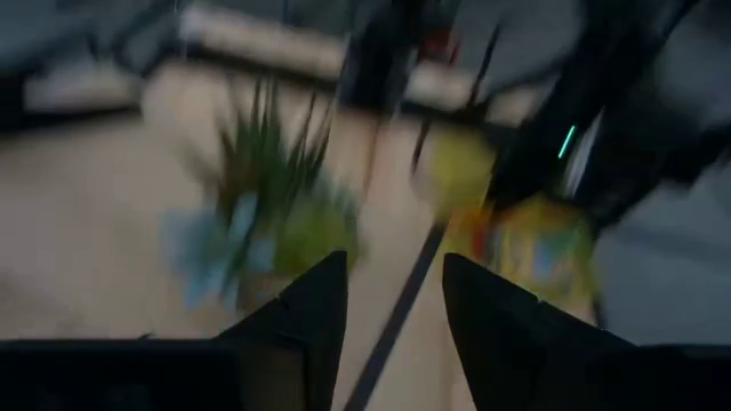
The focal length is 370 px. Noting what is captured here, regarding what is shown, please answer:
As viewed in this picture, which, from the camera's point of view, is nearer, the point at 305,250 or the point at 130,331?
the point at 305,250

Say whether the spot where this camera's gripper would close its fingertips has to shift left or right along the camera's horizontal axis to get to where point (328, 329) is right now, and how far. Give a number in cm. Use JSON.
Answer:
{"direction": "left", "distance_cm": 1.8}

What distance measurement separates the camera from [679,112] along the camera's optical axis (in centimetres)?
37.6

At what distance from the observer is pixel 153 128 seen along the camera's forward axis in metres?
0.543

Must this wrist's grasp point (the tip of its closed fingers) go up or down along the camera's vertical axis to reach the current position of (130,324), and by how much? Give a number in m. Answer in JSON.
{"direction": "down", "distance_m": 0.100}

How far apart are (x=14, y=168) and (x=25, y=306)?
0.515 ft

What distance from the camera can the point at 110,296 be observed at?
1.274ft

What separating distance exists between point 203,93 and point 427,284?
479 mm

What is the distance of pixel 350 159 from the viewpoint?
1.954 feet

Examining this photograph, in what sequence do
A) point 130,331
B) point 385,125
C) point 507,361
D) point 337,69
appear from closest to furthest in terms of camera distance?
point 507,361
point 130,331
point 385,125
point 337,69

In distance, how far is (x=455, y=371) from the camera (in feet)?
1.365

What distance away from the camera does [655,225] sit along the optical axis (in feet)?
6.298

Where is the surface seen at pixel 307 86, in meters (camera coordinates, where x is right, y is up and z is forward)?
(-0.113, 0.229, 0.689)

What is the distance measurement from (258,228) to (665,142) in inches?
16.74

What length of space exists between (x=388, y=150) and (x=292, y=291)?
0.567 m

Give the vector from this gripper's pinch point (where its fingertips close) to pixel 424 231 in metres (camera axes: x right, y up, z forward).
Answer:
(0.071, -0.013, 0.426)

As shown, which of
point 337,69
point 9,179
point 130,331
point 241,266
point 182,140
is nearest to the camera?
point 241,266

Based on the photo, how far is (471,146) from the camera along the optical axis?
684 millimetres

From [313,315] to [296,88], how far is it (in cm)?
66.6

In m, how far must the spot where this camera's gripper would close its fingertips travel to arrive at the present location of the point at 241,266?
0.115

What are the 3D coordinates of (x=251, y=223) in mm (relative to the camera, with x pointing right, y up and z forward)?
(-62, -8, 196)

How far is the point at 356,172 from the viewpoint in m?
0.580

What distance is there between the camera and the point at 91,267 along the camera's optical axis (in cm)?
40.0

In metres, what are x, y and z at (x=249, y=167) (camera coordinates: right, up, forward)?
(-0.066, 0.023, 0.205)

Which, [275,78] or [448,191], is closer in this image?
[448,191]

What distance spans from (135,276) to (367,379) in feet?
0.914

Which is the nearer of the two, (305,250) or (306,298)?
(306,298)
